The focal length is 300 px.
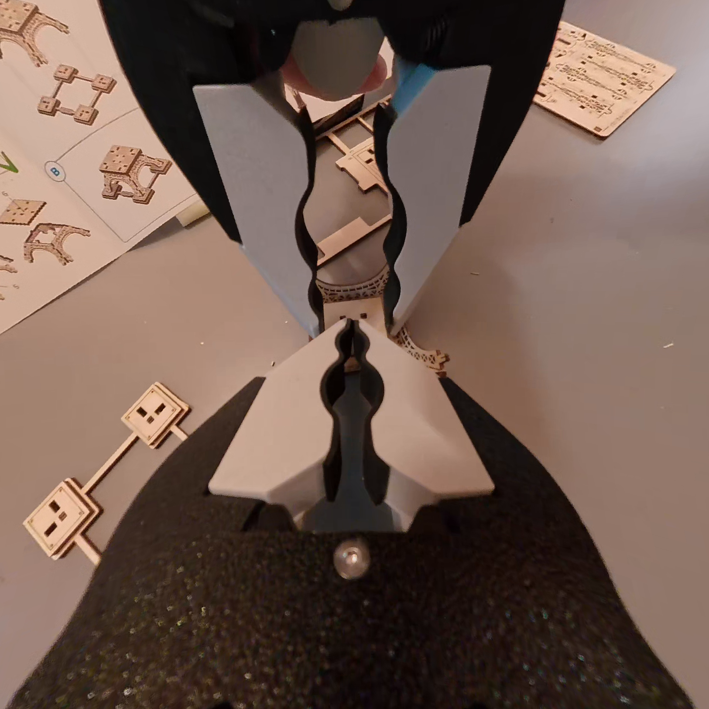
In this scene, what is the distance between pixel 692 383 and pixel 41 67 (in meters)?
0.362

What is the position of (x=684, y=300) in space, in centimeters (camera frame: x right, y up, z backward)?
(17.7, 2.9, -16.0)

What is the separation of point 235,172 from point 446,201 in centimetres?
6.3

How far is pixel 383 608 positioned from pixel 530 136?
27.2 centimetres

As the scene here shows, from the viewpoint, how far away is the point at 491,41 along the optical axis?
0.066 m

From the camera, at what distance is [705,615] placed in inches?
4.61

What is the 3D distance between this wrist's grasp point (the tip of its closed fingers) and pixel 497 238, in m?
0.106

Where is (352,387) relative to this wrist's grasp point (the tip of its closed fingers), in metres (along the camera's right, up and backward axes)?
(-0.001, -0.032, -0.003)

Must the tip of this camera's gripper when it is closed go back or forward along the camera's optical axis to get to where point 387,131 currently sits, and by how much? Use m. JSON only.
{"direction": "back", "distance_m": 0.073}

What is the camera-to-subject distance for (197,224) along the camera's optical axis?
19.5cm

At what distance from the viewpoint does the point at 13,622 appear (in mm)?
129

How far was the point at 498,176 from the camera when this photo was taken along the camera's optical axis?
0.638 ft

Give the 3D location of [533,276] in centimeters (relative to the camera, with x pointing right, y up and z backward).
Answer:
(10.2, 4.5, -17.0)

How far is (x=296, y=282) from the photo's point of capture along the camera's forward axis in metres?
0.112

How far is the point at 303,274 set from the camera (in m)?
0.109

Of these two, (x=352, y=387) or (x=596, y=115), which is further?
(x=596, y=115)

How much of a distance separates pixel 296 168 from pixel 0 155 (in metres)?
0.193

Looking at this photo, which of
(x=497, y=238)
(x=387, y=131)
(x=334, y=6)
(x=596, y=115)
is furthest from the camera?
(x=596, y=115)

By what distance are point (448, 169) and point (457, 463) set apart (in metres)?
0.081

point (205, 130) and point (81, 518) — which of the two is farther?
point (81, 518)

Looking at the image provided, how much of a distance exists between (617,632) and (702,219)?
24.3cm

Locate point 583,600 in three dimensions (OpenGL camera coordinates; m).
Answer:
(0.037, -0.040, -0.049)

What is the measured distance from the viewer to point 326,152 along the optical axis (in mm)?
210

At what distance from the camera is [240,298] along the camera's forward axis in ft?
0.577

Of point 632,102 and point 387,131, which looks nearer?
point 387,131

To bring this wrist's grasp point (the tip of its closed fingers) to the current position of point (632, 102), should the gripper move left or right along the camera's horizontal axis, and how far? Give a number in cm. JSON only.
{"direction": "right", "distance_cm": 19.3}

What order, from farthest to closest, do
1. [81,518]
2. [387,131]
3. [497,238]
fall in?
[497,238] → [81,518] → [387,131]
